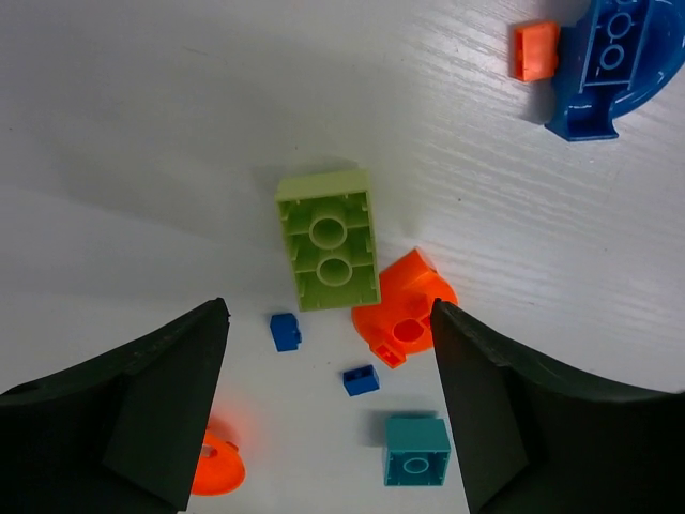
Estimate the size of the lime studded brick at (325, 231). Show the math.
Physical size ≈ 4.9 cm
Opposite edges: (320, 175), (333, 307)
Apparent size = √((333 − 320)² + (307 − 175)²) = 133 px
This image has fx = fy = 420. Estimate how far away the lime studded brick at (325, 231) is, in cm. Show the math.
Depth = focal length × physical size ÷ apparent size = 420 × 4.9 ÷ 133 = 15.5 cm
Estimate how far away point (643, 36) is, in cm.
11.7
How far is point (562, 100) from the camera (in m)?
0.133
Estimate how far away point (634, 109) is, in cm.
13.9
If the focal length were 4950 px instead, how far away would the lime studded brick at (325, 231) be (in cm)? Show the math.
Depth = focal length × physical size ÷ apparent size = 4950 × 4.9 ÷ 133 = 182.4 cm
